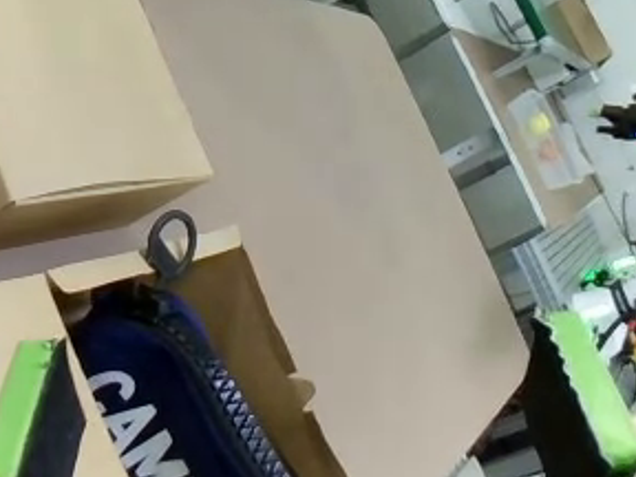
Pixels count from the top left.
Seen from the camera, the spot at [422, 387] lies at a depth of 0.861 m.
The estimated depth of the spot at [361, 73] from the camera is 1.081 m.
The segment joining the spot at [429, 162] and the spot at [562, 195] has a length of 1.266 m.
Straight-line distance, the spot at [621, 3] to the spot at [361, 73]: 2.603 m.
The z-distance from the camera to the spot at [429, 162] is 1.152 m.
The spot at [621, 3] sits 3.216 m from the camera.
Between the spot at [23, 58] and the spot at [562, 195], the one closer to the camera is the spot at [23, 58].
